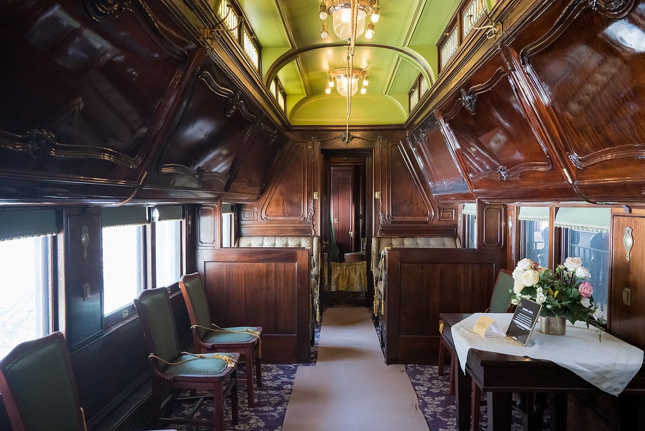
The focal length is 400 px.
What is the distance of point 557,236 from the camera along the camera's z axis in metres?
2.85

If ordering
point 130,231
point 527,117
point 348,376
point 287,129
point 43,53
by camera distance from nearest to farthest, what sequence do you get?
1. point 43,53
2. point 527,117
3. point 130,231
4. point 348,376
5. point 287,129

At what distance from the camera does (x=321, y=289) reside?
5.72 meters

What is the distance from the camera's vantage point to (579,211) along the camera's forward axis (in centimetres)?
254

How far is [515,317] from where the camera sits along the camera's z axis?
7.21ft

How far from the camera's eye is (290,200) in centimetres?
536

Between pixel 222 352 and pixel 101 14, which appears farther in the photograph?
pixel 222 352

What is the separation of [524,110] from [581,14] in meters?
0.64

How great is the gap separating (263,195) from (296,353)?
2238 mm

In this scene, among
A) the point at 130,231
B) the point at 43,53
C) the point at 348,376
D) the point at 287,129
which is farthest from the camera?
the point at 287,129

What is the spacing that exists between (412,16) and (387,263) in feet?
6.96

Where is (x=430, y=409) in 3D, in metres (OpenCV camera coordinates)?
(0.80, 1.44, 2.99)

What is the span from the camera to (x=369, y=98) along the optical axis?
547cm

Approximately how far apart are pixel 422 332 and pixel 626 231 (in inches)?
83.2

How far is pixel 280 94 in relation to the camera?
16.6 ft

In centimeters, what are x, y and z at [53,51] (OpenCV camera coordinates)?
(-83, -50, 124)

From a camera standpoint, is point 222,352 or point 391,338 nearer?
point 222,352

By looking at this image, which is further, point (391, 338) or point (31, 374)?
point (391, 338)

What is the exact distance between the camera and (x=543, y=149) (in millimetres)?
2096

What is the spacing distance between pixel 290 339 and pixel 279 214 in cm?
192

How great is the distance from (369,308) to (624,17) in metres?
5.20

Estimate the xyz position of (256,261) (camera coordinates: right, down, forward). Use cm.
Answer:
(-63, 44, 388)

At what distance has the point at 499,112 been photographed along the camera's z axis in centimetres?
231
